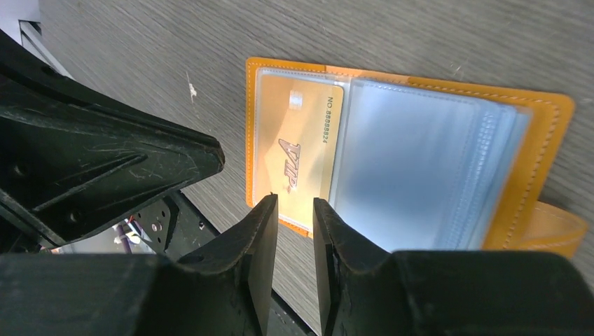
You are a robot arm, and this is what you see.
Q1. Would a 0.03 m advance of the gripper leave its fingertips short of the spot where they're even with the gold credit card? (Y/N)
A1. Y

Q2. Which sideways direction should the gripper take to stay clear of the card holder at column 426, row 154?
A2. left

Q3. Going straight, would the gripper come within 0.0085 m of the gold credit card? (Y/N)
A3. N

